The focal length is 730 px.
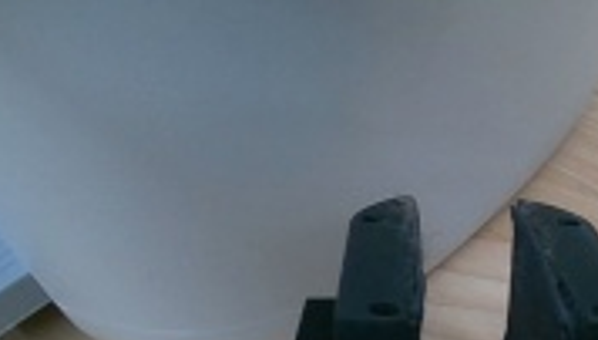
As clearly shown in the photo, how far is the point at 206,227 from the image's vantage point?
0.456ft

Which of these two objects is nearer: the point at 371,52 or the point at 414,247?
the point at 414,247

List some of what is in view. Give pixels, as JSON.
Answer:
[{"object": "bin wall", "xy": [199, 89]}]

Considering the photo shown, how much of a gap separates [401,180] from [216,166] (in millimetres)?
37

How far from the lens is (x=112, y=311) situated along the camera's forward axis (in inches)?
6.14

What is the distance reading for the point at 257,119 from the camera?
0.416 feet

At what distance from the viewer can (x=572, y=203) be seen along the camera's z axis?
179 mm

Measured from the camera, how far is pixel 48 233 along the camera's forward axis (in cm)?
14.7

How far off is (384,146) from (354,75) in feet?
0.061

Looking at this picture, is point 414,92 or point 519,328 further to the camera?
point 414,92

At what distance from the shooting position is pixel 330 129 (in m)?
0.134

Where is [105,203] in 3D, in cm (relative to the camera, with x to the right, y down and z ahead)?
(-3.3, 0.6, 13.6)

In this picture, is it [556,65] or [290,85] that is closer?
[290,85]

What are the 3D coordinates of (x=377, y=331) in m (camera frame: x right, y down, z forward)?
(0.008, 0.017, 0.075)

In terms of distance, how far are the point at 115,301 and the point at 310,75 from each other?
64 mm

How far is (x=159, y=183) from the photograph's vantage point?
0.132m

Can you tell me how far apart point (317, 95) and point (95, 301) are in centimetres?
6.6

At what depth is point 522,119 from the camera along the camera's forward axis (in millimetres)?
167
